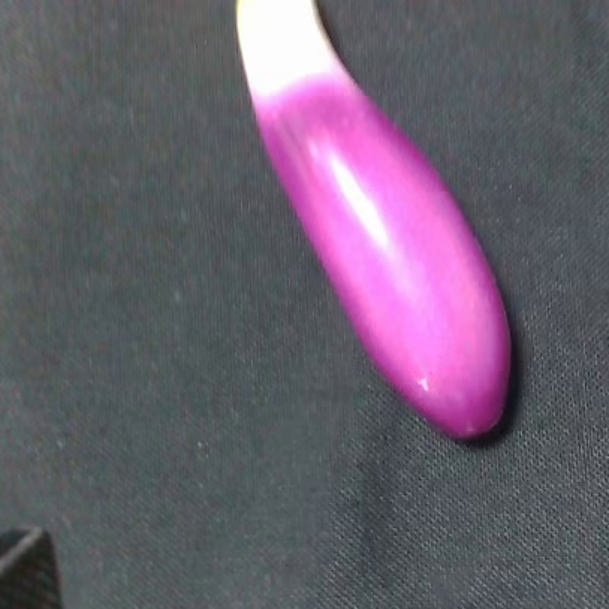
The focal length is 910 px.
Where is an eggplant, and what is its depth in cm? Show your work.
Location: (383, 255)
Edge pixels: (312, 243), (437, 176)
Apparent size = √((437 - 312)² + (243 - 176)²) = 142 px
Real size ≈ 4.8 cm
Distance = focal length × real size / apparent size = 910 × 4.8 / 142 = 30.8 cm
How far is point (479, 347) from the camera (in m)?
0.29
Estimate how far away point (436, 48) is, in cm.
33.7
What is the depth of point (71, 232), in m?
0.33
